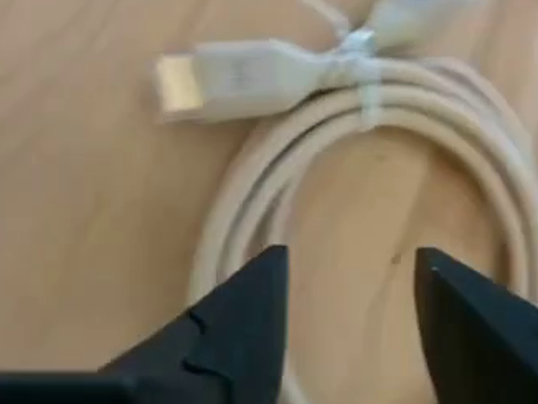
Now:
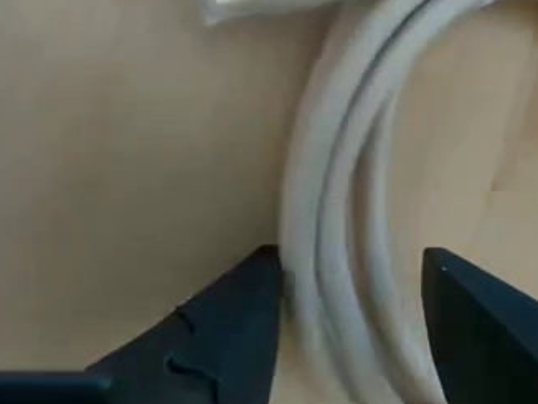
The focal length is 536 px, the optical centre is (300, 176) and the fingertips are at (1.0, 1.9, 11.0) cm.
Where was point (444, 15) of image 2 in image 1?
[333, 134]
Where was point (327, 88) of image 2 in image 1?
[239, 173]
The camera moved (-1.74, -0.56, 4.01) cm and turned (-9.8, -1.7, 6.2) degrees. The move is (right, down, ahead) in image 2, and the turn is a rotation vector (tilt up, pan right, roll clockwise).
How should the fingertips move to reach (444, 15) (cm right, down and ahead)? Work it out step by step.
Same point in image 1: (333, 134)
Lens distortion: small
With the camera's turn undone = (333, 134) rotated by (9.8, 1.7, -6.2) degrees = (340, 35)
Parallax in x = 340 - 444 = -104 px
Pixels from centre = 340 - 300 = 40 px
Depth = (focal length * move right - pixels from centre * move ahead) / parallax = (536 * (-1.74) - 40 * 4.01) / (-104) = (-932.64 - 160.4) / (-104) = -1093.04 / (-104) = 10.5 cm
Right of the camera = (x - centre x) * depth / focal length = (444 - 300) * 10.5 / 536 = 2.8 cm
Down from the camera = (y - centre y) * depth / focal length = (15 - 176) * 10.5 / 536 = -3.2 cm
Offset = (right, down, depth) - fingertips = (2.8, -3.2, 10.5) - (1.0, 1.9, 11.0) = (1.8, -5.1, -0.5) cm
If I closed now, would that point be between the fingertips? no
